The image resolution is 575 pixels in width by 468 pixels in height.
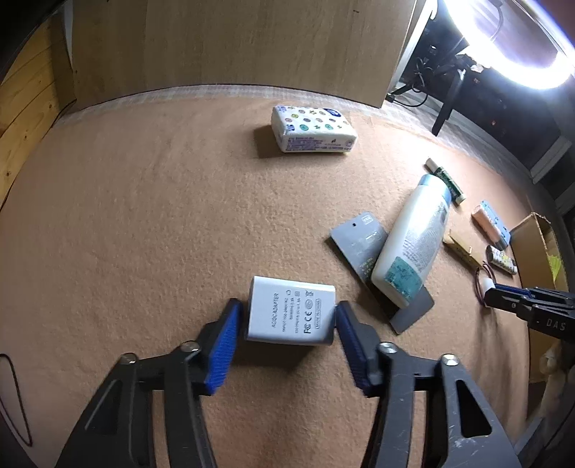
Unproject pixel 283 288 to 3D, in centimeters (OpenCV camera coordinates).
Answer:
(-0.3, 2.2, 11.2)

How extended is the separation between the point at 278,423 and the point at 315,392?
0.099 feet

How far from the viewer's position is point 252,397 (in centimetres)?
10.6

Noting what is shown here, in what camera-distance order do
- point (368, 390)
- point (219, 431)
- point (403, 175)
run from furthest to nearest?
point (403, 175), point (219, 431), point (368, 390)

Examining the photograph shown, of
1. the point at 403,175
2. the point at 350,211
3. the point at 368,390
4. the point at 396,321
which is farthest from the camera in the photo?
the point at 403,175

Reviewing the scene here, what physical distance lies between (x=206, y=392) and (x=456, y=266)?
22.5 cm

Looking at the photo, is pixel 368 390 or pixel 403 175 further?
pixel 403 175

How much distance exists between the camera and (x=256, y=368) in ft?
0.376

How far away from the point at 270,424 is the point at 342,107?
13.82 inches

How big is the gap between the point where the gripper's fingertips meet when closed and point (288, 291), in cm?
2.1

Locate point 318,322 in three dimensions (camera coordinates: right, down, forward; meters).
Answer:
(0.015, 0.039, 0.109)

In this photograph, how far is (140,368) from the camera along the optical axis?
6.2cm

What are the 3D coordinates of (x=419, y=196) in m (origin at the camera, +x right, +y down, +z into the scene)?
(0.113, -0.043, 0.164)

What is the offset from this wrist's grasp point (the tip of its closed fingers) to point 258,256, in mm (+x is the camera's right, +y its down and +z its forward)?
(-20, -28, 14)

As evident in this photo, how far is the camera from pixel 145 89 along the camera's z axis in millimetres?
225

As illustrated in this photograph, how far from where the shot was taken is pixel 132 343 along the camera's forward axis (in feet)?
0.343

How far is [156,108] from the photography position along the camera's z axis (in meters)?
0.207

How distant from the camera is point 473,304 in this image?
0.513 feet

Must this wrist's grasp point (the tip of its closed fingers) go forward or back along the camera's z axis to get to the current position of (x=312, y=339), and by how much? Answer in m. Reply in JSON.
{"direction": "back", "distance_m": 0.025}

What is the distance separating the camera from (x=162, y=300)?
121 mm

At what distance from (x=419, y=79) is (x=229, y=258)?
18.14 inches

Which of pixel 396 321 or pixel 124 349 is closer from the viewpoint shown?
pixel 124 349

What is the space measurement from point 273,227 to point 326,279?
52 mm

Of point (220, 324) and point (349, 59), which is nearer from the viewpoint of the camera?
point (220, 324)

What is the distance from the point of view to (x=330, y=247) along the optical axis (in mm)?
157

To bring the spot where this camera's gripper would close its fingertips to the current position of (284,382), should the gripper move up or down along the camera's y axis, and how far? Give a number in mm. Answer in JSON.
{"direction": "down", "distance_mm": 45}

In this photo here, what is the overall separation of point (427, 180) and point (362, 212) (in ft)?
0.270
